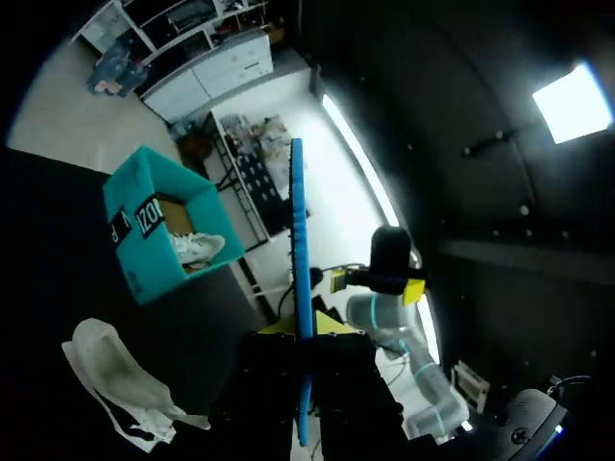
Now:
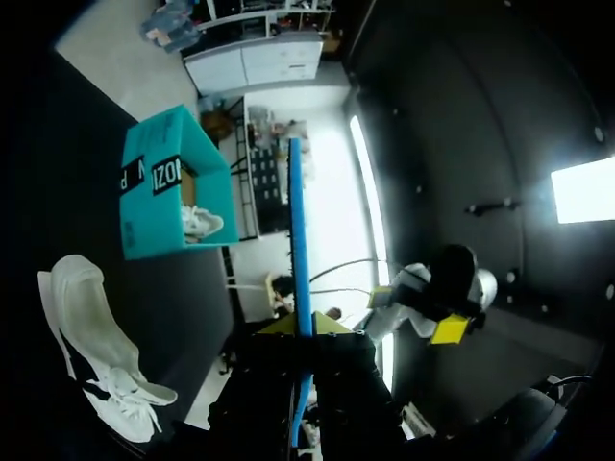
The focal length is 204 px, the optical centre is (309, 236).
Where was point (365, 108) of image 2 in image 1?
[332, 83]
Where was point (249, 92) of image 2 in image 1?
[215, 105]
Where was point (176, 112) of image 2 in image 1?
[138, 155]
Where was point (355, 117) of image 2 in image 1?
[325, 95]
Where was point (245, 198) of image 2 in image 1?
[245, 206]
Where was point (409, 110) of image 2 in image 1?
[376, 73]
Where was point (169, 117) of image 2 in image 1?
[134, 161]
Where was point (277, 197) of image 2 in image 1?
[275, 195]
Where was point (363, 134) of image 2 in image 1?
[338, 109]
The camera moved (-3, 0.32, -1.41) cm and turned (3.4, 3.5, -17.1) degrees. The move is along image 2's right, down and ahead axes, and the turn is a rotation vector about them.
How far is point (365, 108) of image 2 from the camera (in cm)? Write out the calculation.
Same point in image 1: (332, 83)
Lens distortion: too large to triangulate
Depth by eye: about 297.7 cm
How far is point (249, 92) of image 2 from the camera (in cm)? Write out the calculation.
Same point in image 1: (215, 105)
Lens distortion: too large to triangulate
Depth by eye: about 246.3 cm
